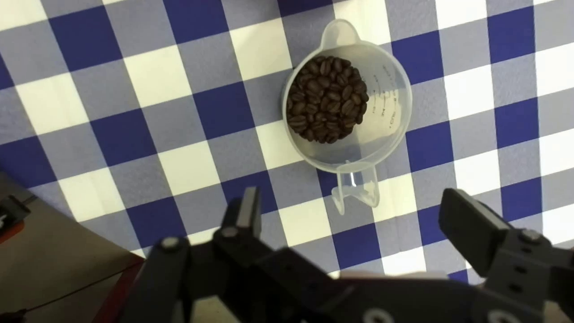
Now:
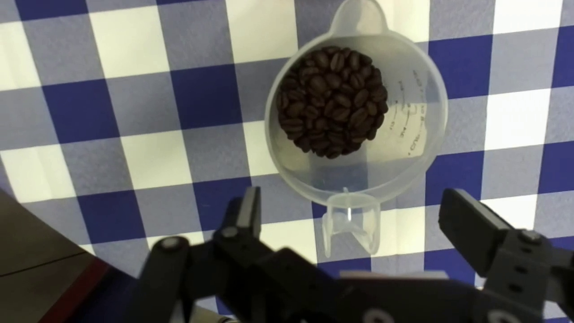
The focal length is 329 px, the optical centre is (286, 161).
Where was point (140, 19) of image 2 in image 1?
[164, 57]
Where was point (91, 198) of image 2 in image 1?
[138, 209]
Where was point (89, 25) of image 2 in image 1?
[124, 68]
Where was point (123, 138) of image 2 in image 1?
[159, 154]
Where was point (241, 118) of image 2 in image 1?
[253, 123]
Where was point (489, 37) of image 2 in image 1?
[436, 32]
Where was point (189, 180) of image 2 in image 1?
[217, 181]
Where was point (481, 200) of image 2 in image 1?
[455, 162]
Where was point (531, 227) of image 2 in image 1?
[497, 176]
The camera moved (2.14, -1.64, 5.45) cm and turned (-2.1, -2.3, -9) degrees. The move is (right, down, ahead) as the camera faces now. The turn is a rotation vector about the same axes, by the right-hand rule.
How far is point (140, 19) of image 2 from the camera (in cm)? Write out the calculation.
Same point in image 1: (164, 57)
Lens distortion: small
Without the rotation = (164, 57) rotated by (2.1, 2.3, 9) degrees = (196, 28)
Disparity in x = 196 - 140 = 56 px
Pixels from centre = 196 - 286 = -90 px
Depth = (focal length · move right - pixels from centre · move ahead) / disparity = (329 · 2.14 - (-90) · 5.45) / 56 = (704.06 - (-490.5)) / 56 = 1194.56 / 56 = 21.3 cm
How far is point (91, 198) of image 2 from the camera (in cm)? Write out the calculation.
Same point in image 1: (138, 209)
Lens distortion: small
Without the rotation = (138, 209) rotated by (2.1, 2.3, 9) degrees = (149, 174)
Disparity in x = 149 - 91 = 58 px
Pixels from centre = 149 - 286 = -137 px
Depth = (focal length · move right - pixels from centre · move ahead) / disparity = (329 · 2.14 - (-137) · 5.45) / 58 = (704.06 - (-746.65)) / 58 = 1450.71 / 58 = 25.0 cm
